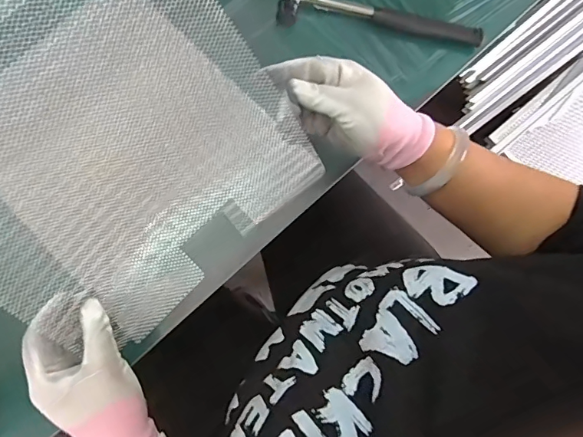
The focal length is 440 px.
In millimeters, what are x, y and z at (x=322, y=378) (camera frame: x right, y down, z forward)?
(20, 108, 315)

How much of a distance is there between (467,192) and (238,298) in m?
0.576

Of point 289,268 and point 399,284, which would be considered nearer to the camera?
point 399,284

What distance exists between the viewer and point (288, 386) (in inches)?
12.41

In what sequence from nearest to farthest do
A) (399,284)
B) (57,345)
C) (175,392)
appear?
(399,284) → (57,345) → (175,392)

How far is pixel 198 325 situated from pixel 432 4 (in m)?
0.653

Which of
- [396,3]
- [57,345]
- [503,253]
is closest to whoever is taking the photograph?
[57,345]

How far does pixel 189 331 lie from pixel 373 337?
471 mm

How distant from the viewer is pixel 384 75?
0.913m

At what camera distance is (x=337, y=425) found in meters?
0.287

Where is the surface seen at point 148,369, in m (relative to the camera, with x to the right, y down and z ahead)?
(-0.215, 0.225, 0.663)

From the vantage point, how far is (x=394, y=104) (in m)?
0.398

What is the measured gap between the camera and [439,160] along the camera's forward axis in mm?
417

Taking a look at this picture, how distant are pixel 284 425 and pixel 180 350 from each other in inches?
17.61

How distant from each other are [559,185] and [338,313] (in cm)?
24.7

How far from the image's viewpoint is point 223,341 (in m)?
0.735

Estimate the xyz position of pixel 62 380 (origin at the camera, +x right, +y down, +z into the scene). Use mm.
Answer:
(-179, 126, 340)

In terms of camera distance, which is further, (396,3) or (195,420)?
(396,3)

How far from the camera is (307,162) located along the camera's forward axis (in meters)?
0.409

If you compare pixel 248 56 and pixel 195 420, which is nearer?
pixel 248 56

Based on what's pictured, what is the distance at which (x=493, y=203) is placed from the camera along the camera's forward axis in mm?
430

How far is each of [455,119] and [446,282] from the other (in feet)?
1.724
